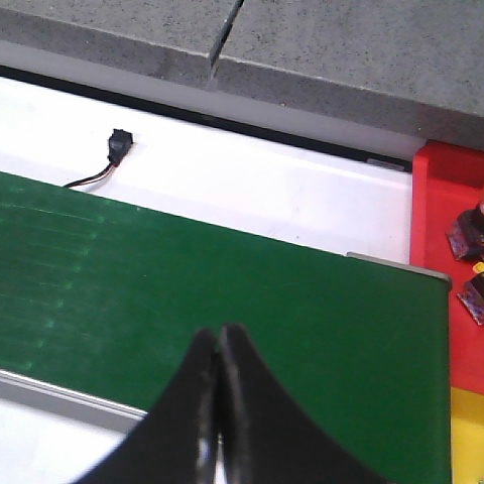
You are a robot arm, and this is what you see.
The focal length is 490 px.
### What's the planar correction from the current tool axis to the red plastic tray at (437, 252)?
20.0 centimetres to the right / 10.6 centimetres down.

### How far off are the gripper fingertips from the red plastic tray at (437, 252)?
38.8 centimetres.

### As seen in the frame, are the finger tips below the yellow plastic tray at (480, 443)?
No.

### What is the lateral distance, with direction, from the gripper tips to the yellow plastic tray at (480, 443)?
18.6 centimetres to the right.

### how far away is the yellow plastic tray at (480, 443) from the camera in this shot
35.5 centimetres.

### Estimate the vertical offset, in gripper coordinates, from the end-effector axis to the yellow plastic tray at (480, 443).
19.5 centimetres down.

